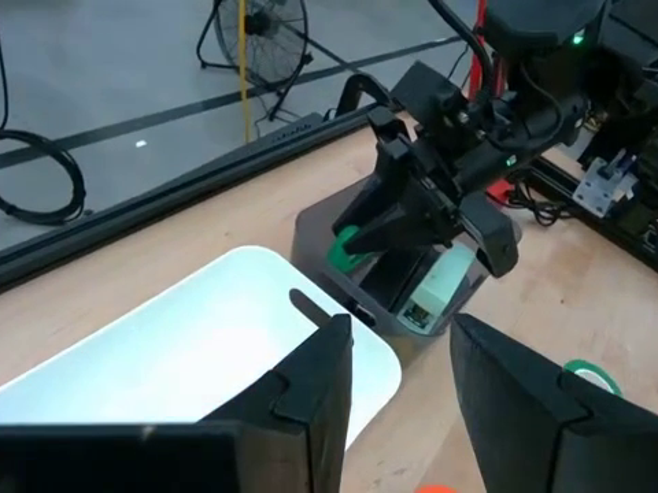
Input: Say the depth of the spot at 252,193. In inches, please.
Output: That's 18.0 in.
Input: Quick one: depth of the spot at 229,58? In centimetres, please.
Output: It's about 223.6 cm away.
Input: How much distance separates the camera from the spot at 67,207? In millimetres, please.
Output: It's 1375 mm away.
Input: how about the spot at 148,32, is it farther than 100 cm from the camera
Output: yes
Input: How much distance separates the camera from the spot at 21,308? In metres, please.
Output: Around 0.317 m.
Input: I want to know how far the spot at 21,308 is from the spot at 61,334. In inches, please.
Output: approx 1.3 in
